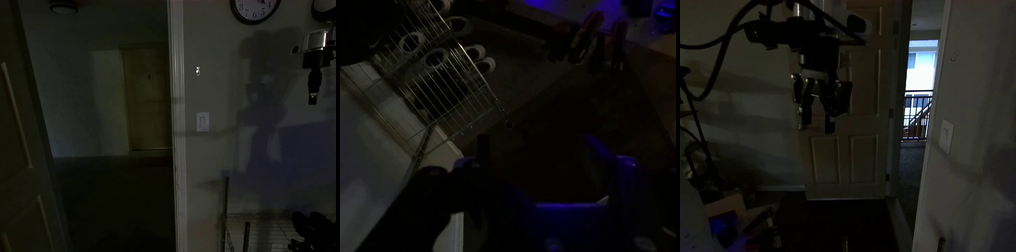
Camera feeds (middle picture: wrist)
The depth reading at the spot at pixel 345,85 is 96.2 centimetres.
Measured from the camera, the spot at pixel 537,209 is 8.7 centimetres away.
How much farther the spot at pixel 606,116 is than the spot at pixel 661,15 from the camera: 156.0 centimetres.
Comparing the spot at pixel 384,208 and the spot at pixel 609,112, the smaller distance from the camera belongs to the spot at pixel 384,208.
